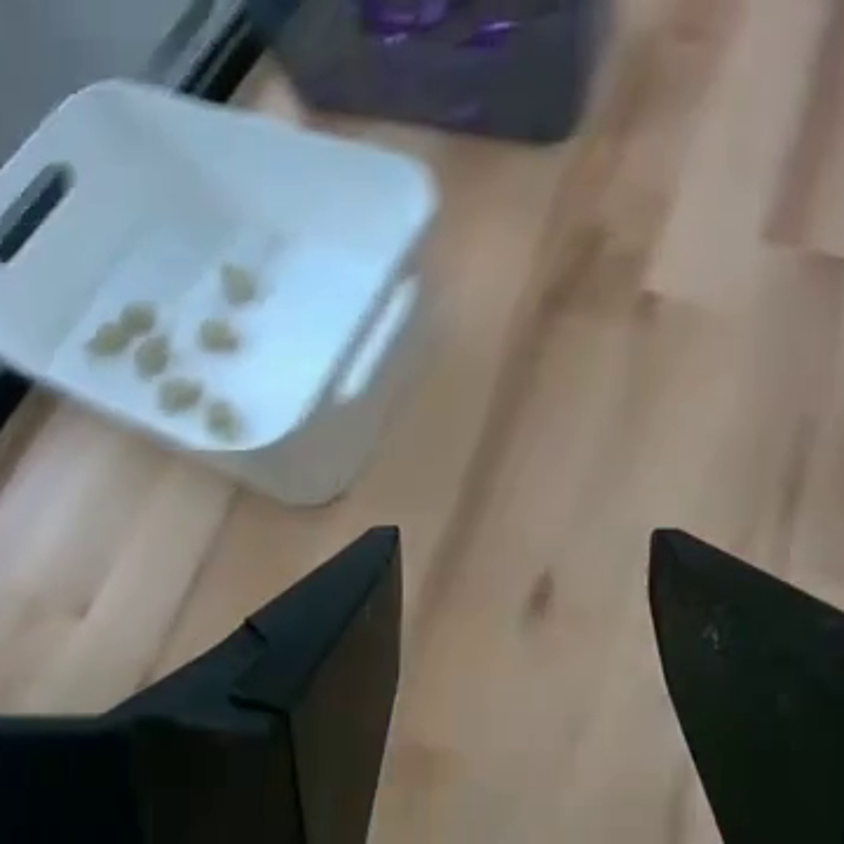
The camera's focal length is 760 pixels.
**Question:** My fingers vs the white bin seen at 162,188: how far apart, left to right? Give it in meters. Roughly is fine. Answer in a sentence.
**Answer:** The arm's lateral step to align the jaws with the white bin seen at 162,188 is 0.16 meters to the left.

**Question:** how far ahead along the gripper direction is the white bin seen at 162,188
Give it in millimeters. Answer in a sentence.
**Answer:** Along the tool axis, the white bin seen at 162,188 sits beyond the tool tip by 309 millimeters.

